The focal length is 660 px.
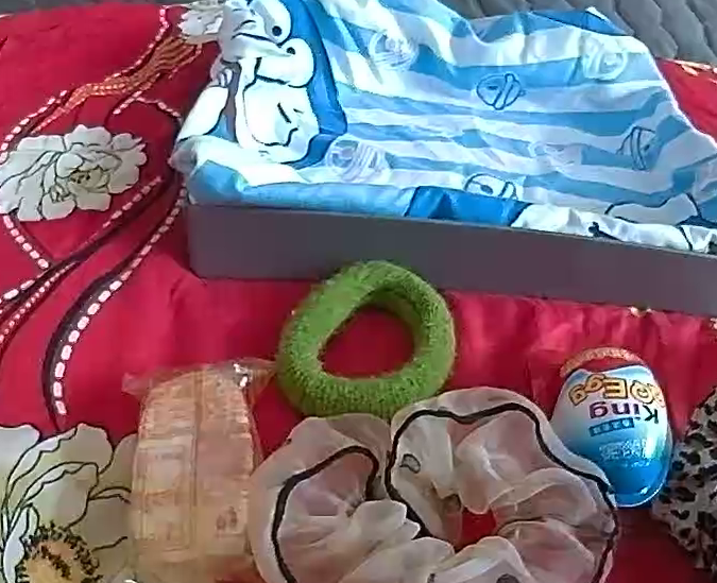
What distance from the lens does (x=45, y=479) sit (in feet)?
0.668

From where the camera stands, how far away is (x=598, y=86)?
438mm

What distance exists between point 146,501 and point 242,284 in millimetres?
129

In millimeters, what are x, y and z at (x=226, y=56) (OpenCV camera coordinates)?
(-75, -143, 371)

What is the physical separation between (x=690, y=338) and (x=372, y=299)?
0.161 meters

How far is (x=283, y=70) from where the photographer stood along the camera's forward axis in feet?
1.189

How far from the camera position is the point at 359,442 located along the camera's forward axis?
19.1 cm

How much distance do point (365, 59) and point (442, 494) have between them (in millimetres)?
335

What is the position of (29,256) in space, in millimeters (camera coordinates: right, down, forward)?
(-152, -21, 279)

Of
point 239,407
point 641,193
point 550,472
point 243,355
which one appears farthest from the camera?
point 641,193

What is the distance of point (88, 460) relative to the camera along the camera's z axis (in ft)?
0.711

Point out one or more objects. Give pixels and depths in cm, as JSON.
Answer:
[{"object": "grey tray", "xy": [467, 260], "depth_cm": 29.4}, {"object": "sheer beige scrunchie", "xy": [361, 526], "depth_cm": 17.3}, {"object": "green scrunchie", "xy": [420, 324], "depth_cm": 26.9}, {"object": "blue-and-white striped cartoon cloth", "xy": [467, 122], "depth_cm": 43.2}, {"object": "blue egg-shaped toy", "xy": [616, 430], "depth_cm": 20.7}]

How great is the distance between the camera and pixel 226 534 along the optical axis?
177mm

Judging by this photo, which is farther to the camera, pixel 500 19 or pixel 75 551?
pixel 500 19

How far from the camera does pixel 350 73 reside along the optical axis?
17.38 inches

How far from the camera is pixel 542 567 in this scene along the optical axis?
174 millimetres

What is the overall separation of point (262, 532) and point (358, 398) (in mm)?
79

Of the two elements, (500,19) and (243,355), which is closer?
(243,355)
